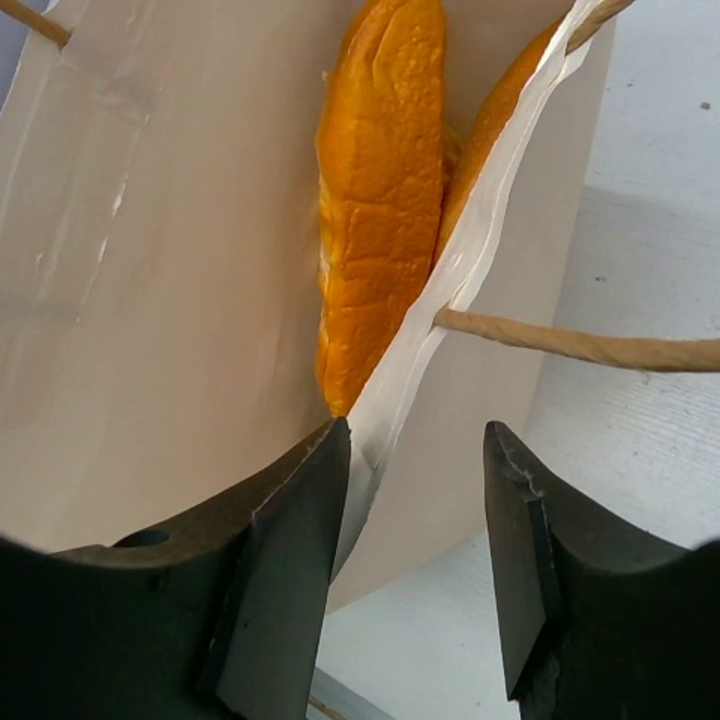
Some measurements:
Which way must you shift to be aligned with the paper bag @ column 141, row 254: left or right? Left.
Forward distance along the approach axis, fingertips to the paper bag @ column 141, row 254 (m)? 0.097 m.
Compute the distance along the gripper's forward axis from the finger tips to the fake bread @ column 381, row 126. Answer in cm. 18.0 cm.
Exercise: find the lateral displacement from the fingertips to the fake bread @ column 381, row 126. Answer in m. 0.022 m to the left.
